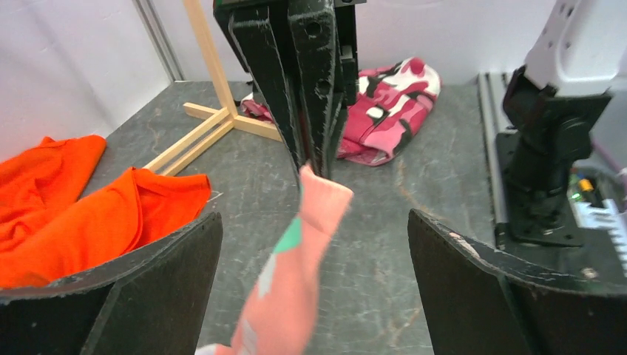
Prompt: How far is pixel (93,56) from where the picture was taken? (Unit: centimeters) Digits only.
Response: 64

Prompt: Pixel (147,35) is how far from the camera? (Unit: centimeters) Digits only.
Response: 75

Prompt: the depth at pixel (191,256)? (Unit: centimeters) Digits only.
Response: 11

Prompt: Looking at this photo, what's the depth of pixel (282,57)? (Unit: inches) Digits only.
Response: 7

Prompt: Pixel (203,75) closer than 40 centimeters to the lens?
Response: nope

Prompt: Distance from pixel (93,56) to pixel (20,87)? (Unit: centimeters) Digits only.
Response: 15

